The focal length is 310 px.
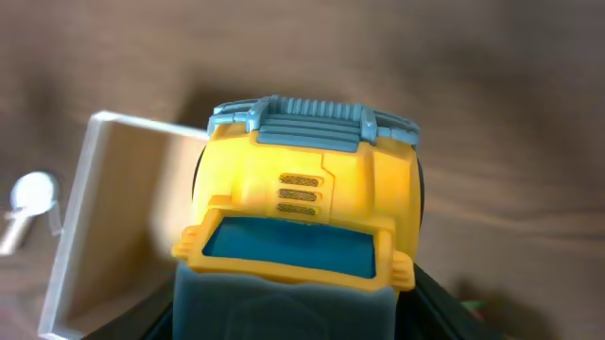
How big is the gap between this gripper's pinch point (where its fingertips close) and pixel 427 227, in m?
0.238

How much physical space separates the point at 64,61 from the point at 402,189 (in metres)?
0.459

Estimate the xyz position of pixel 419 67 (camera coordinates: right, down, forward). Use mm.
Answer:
(119, -101, 305)

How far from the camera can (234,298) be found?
6.1 cm

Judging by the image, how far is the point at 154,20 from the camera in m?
0.358

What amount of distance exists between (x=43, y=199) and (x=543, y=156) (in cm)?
54.0

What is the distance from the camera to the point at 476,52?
0.973 ft

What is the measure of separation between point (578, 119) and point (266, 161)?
1.103 ft

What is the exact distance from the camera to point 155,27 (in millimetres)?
358

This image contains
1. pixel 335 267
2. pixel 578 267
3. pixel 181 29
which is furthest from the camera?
pixel 181 29

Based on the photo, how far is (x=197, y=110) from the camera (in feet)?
1.128

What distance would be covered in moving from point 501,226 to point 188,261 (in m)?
0.309

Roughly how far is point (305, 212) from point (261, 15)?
0.320 meters

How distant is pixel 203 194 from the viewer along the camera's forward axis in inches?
3.14

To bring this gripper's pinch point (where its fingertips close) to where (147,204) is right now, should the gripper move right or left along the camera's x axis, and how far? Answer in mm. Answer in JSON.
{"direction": "left", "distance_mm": 161}

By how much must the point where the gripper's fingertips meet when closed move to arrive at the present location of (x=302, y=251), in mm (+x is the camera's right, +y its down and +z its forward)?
(1, -17, -28)

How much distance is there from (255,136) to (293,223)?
0.079ft

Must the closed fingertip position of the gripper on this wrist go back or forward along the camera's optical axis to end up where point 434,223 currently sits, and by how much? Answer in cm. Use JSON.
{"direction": "forward", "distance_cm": 20.1}

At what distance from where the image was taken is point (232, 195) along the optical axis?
7.7 centimetres

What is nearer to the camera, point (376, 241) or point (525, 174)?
point (376, 241)

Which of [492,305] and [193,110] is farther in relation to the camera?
[193,110]

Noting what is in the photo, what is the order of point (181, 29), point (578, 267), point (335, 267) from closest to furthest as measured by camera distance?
point (335, 267), point (578, 267), point (181, 29)

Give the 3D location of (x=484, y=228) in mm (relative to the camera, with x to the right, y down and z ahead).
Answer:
(175, 56, 288)

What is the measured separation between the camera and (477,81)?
0.969 feet

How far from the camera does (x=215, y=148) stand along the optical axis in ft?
0.261

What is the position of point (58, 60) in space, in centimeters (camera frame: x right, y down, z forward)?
(-30.2, -13.5, 37.9)
